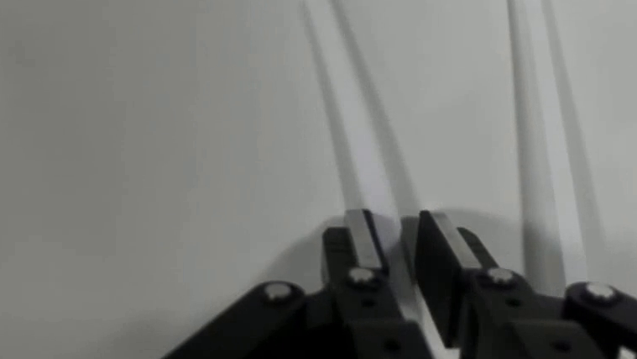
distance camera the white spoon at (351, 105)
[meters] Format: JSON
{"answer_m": 0.162}
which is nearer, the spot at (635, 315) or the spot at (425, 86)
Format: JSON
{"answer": "spot at (635, 315)"}
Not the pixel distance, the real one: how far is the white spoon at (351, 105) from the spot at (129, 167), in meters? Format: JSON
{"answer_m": 0.066}
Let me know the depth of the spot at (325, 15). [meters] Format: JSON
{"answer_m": 0.158}
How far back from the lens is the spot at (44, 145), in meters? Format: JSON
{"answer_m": 0.159}
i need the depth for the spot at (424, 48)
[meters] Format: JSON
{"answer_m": 0.161}
